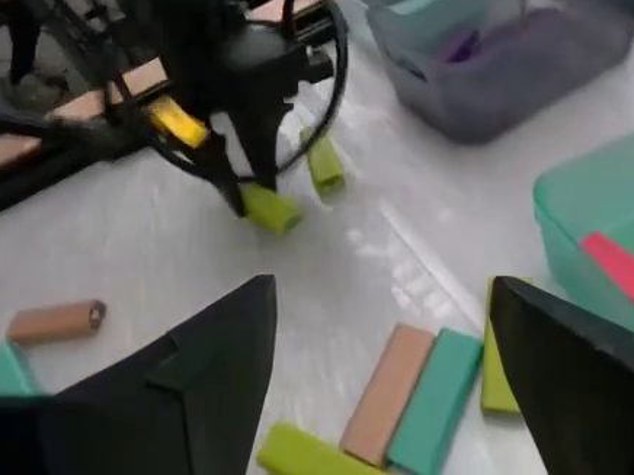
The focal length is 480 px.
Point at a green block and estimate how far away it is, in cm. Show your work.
Position in the image: (418, 452)
Edge pixels: (414, 392), (461, 413)
Size in the image = √((461 - 414)² + (413 - 392)²) = 51 px
Physical size ≈ 2.5 cm
Depth = focal length × physical size / size in the image = 480 × 2.5 / 51 = 23.5 cm
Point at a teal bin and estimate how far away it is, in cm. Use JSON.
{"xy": [617, 192], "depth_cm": 29.3}
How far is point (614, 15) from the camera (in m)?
0.35
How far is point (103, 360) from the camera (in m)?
0.34
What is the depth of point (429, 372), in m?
0.25
